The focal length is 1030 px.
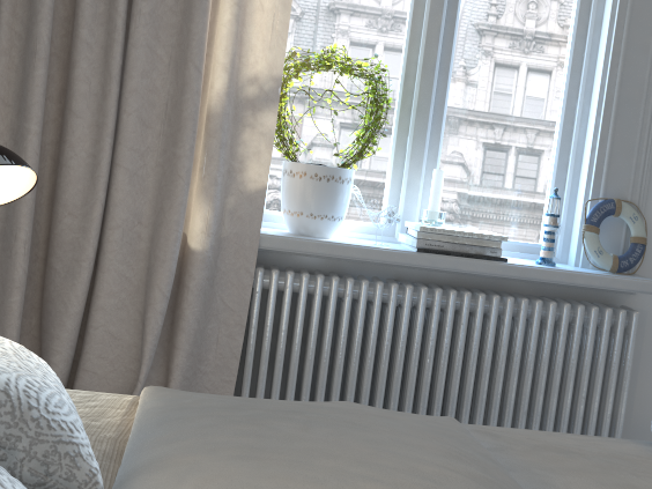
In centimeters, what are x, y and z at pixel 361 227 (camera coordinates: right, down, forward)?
(11, -5, 318)

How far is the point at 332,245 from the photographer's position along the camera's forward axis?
289cm

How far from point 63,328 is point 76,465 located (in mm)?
1594

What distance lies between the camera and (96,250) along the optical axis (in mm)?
2746

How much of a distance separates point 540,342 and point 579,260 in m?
0.30

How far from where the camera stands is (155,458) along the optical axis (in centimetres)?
123

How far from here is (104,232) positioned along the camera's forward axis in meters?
2.75

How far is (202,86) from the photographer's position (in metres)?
2.82

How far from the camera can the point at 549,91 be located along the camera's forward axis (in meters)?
3.21

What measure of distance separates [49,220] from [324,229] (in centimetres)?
76

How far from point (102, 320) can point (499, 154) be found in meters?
1.33

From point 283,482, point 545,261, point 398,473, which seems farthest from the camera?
point 545,261

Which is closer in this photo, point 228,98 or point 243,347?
point 228,98

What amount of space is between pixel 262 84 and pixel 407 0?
24.9 inches

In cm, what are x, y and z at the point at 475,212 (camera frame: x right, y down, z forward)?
(47, -10, 323)

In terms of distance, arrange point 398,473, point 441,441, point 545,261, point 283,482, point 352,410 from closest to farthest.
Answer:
point 283,482
point 398,473
point 441,441
point 352,410
point 545,261

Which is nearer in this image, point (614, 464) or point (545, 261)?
point (614, 464)

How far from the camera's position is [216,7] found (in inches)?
111

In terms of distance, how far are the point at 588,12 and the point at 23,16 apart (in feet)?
5.50

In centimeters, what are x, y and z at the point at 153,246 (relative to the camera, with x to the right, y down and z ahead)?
(-46, 1, 276)

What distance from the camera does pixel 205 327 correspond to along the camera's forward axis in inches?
112

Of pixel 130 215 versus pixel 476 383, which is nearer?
pixel 130 215

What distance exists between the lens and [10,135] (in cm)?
272
